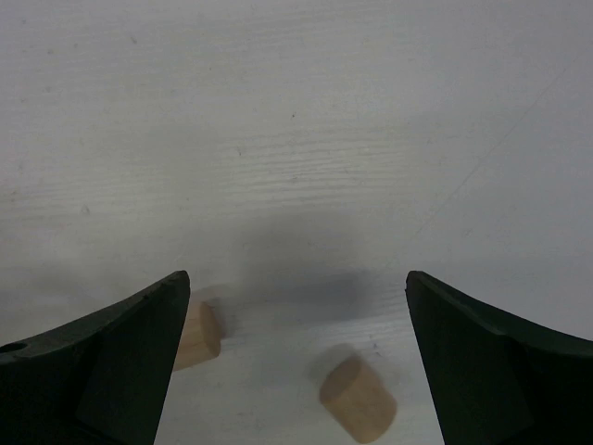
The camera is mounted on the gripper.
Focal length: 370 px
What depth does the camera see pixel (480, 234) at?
7.8 inches
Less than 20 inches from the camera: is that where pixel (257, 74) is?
Yes
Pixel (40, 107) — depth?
7.4 inches
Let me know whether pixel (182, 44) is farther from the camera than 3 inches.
Yes
